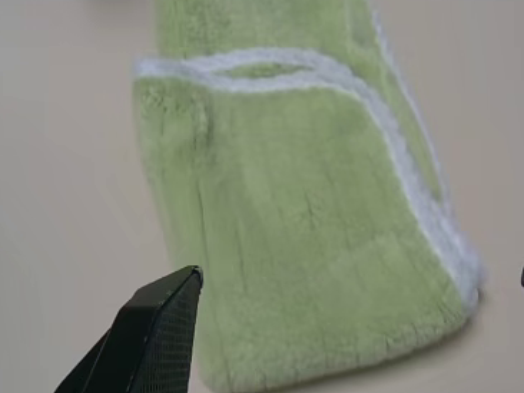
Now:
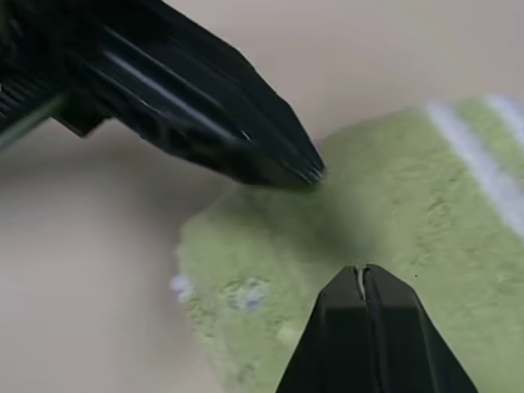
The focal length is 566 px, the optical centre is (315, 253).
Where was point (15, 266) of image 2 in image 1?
out of view
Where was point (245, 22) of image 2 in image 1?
out of view
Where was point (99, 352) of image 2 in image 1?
[48, 136]
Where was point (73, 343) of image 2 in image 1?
[28, 124]
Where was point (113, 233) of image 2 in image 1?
[74, 45]
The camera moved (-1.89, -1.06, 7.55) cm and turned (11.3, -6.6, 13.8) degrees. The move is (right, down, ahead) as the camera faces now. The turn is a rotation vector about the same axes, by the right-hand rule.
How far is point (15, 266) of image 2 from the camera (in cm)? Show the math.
Same point in image 1: out of view, so can't triangulate
Depth by eye ≈ 23.9 cm
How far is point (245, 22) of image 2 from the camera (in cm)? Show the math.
Same point in image 1: out of view, so can't triangulate
Depth by eye ≈ 29.7 cm
